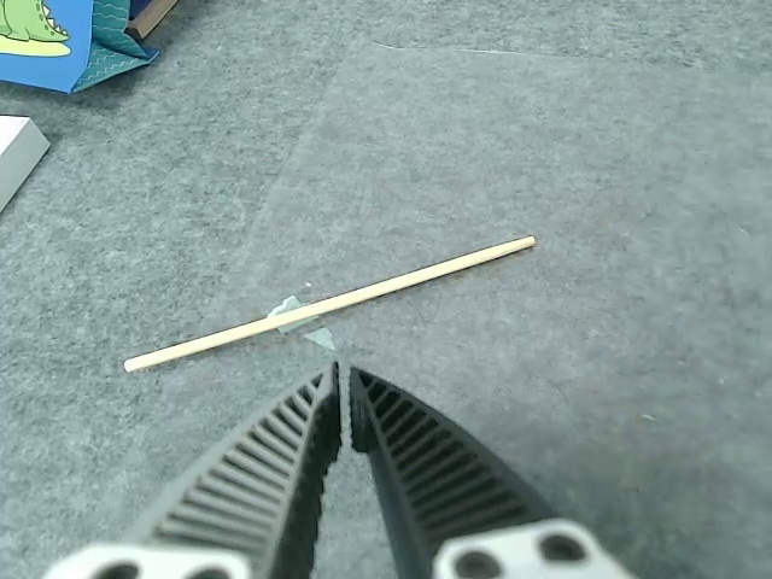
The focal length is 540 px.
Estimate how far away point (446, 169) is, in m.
0.289
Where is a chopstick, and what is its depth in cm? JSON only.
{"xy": [332, 303], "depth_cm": 24.8}
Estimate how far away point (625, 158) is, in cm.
28.0
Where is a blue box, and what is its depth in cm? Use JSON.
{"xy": [72, 41], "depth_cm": 32.8}
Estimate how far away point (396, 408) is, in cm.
11.6
